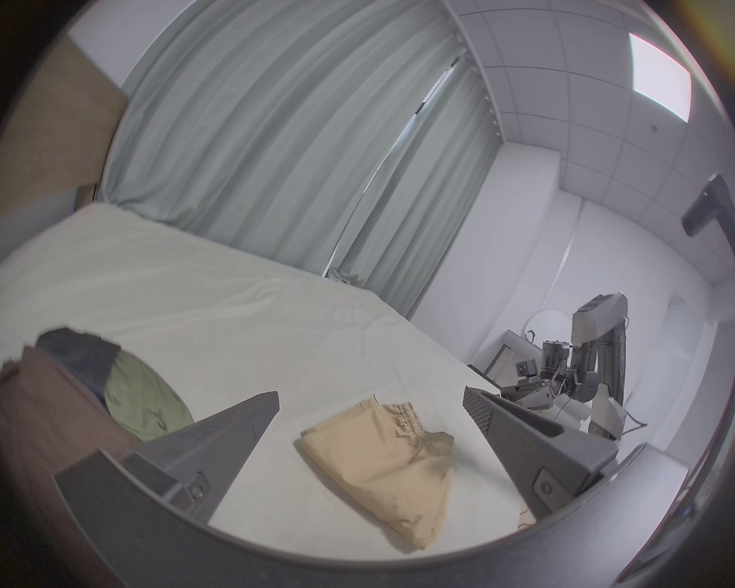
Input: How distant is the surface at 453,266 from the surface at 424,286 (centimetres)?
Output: 40.7 centimetres
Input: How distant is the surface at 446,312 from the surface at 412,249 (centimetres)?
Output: 82.3 centimetres
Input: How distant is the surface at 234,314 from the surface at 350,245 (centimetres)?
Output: 109.2 centimetres
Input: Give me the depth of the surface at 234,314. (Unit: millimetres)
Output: The camera is 460 millimetres from the surface at 234,314.
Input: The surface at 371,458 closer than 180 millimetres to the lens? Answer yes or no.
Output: no
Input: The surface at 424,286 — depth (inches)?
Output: 87.8 inches.
